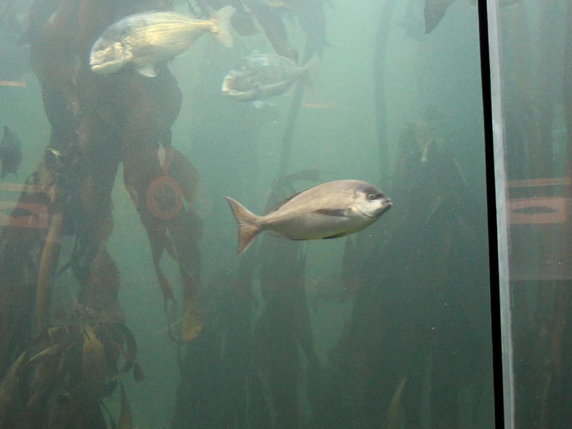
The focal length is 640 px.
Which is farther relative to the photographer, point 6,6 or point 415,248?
point 415,248

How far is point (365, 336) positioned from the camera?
5.88 m

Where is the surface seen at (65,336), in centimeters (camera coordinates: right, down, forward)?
(-148, 82, 412)

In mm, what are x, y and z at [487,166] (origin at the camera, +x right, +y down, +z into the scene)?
(479, -137, 1821)

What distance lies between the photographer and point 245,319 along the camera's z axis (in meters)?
8.00

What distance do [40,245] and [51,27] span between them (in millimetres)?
1662

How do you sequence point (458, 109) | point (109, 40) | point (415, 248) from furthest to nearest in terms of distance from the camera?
point (458, 109), point (415, 248), point (109, 40)

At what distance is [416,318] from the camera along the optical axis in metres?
6.40

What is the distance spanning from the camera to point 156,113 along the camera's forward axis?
449 centimetres

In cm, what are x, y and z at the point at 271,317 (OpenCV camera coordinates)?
(-22, 96, 644)

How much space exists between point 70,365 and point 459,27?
7968mm

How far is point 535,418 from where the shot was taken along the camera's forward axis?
4.77 metres

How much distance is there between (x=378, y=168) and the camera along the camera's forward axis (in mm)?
11239

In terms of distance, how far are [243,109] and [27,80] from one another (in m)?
5.80

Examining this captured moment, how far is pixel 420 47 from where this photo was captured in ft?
38.0

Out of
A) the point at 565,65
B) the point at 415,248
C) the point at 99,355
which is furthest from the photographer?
the point at 415,248

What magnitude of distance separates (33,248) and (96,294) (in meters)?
0.70

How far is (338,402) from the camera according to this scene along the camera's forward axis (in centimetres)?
807

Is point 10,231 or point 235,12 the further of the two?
point 235,12

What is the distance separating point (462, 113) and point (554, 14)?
14.8ft

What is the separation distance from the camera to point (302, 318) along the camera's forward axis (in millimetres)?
5943

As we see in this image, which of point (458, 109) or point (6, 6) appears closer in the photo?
point (6, 6)

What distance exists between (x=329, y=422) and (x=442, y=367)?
3975 millimetres
